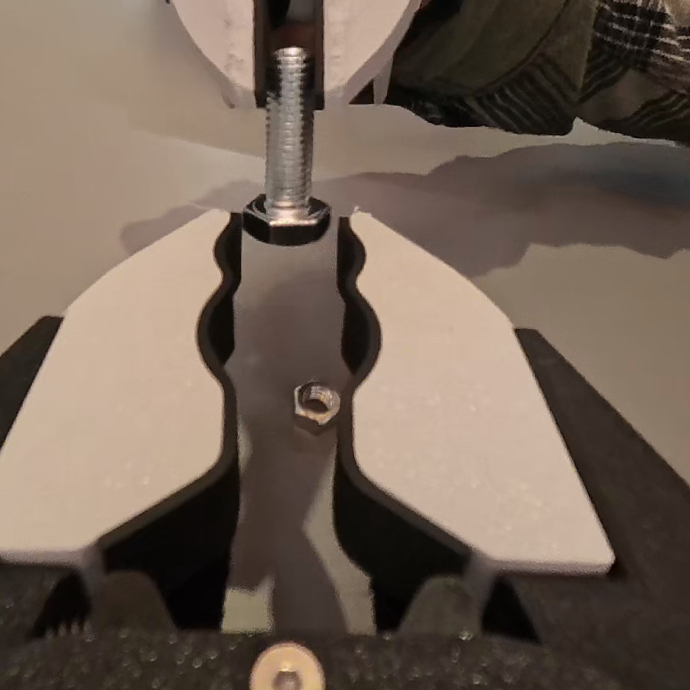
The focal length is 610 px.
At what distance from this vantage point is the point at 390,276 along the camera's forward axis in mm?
106

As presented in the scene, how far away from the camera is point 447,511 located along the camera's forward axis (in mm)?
72

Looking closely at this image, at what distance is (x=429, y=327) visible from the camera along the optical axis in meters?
0.10

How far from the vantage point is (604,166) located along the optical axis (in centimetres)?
39.4

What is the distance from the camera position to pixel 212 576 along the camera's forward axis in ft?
0.60

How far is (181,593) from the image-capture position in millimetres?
178

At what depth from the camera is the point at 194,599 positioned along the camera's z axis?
0.585 ft

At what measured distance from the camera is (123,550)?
6.5 centimetres
